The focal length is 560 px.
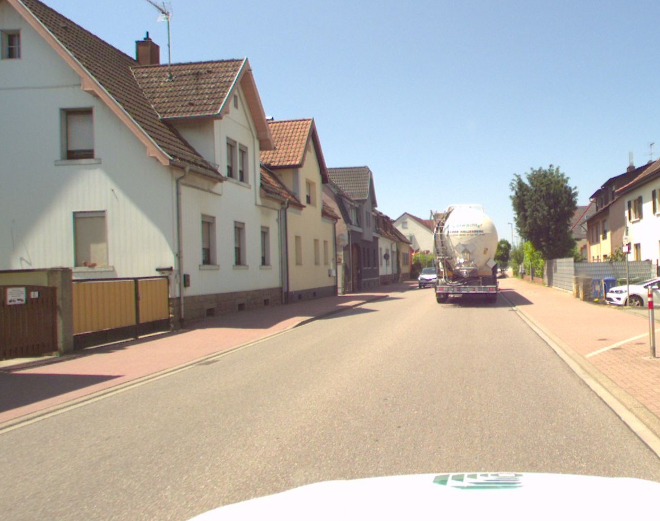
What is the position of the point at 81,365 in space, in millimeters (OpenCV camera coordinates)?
(-4200, 1849, 11350)

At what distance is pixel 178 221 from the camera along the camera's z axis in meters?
17.3

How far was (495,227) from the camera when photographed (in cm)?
2013

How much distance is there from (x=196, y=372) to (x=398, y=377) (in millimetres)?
3755

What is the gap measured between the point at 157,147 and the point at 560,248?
2370 centimetres

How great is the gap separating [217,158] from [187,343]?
804 centimetres

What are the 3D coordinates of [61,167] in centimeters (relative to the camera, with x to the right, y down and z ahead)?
(-713, -258, 1796)

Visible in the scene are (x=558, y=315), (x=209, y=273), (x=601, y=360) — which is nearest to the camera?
(x=601, y=360)

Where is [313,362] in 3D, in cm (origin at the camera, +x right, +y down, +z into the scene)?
(-18, 166, 957)

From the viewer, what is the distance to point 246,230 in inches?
867

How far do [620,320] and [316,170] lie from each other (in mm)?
20716

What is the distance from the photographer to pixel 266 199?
2391cm

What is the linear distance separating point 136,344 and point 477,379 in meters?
9.38

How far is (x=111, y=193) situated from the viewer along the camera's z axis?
1758 centimetres

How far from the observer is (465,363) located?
8345 mm

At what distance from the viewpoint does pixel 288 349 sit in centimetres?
1176

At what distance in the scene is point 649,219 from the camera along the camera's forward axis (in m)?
27.6

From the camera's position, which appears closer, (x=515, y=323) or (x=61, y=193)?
(x=515, y=323)

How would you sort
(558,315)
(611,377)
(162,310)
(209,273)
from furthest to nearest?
(209,273) → (162,310) → (558,315) → (611,377)

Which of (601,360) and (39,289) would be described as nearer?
(601,360)

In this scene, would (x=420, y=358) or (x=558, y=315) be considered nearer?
(x=420, y=358)

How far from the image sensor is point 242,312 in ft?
70.3

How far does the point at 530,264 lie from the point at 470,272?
85.1 feet
